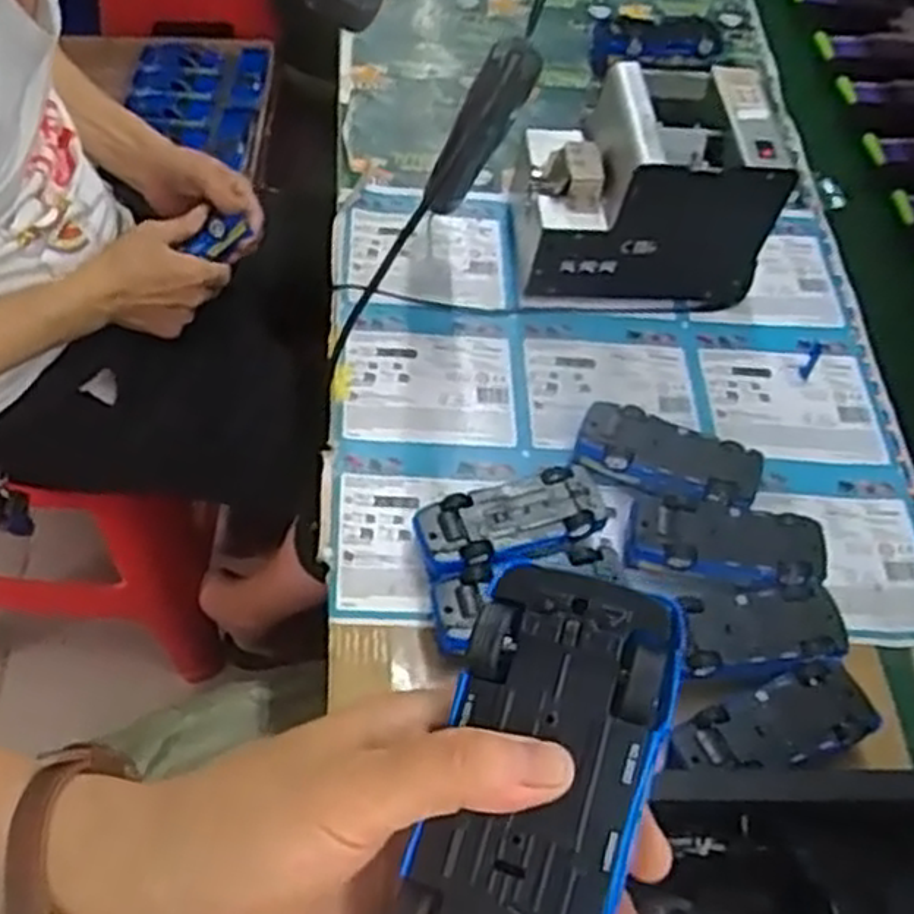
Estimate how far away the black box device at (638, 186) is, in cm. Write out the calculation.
Edges: (514, 181), (799, 181)
Physical size ≈ 24.0 cm
Apparent size = 799 − 514 = 285 px
Focal length ≈ 970 px
Depth = focal length × physical size ÷ apparent size = 970 × 24.0 ÷ 285 = 81.7 cm
